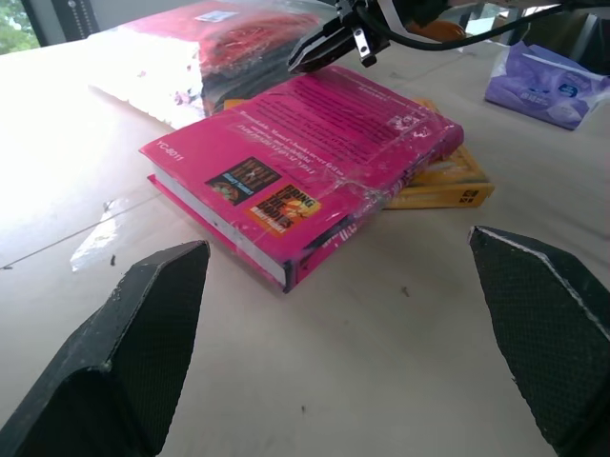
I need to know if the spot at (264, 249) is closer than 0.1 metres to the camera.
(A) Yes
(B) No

(B)

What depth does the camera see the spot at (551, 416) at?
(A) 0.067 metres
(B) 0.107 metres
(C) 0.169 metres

(A)

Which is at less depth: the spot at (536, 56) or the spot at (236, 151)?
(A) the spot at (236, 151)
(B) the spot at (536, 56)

(A)

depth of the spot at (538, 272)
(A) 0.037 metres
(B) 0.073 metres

(B)

